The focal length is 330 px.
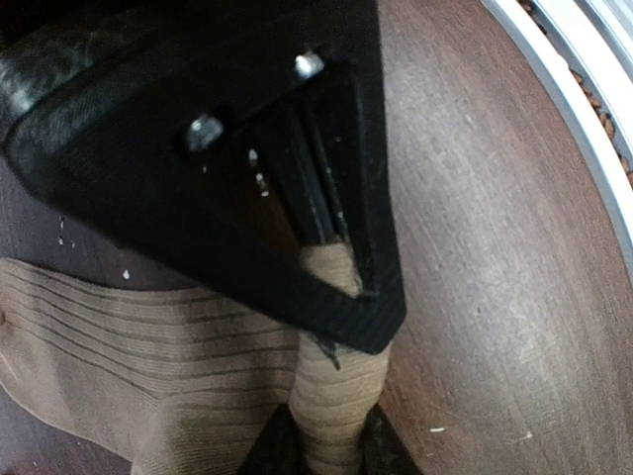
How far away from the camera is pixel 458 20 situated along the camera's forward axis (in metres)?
0.094

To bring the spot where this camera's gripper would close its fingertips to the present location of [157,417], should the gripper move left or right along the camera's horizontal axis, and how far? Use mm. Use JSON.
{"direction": "left", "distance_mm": 64}

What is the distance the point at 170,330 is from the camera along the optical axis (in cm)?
10.5

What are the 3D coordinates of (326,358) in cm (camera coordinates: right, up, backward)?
(0.0, -2.8, -8.0)

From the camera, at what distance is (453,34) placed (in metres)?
0.094

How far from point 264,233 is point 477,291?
67 millimetres

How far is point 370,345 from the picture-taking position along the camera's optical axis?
0.247 feet

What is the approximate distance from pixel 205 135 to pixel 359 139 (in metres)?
0.032

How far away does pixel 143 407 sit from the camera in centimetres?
10.6

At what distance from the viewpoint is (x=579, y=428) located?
8.2 centimetres

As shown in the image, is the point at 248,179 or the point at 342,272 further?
the point at 248,179

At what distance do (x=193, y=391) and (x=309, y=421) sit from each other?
4.7 cm

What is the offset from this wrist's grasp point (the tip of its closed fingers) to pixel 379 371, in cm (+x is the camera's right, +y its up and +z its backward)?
(1.3, 2.0, 0.9)

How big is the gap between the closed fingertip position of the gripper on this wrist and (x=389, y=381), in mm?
22

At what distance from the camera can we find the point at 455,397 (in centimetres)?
9.1

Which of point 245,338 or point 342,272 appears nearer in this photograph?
point 342,272

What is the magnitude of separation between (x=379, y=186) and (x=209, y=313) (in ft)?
0.231

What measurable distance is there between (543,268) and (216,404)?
0.378 ft

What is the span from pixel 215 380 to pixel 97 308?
0.059 meters

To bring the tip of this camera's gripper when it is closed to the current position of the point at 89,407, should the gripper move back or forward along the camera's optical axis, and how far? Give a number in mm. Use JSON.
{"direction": "forward", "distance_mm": 20}

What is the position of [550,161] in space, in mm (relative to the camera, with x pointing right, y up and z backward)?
(73, 28, -88)

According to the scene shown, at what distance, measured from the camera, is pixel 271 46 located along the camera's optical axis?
39 mm

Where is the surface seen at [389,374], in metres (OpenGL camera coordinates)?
(0.019, -0.038, -0.094)

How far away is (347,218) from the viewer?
0.226ft
